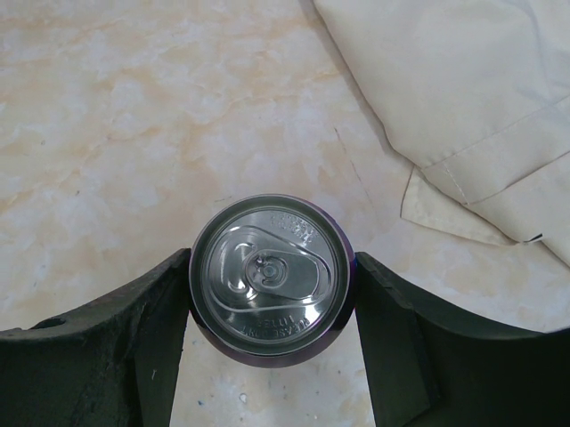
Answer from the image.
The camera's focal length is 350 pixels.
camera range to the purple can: 12 centimetres
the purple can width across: 5 centimetres
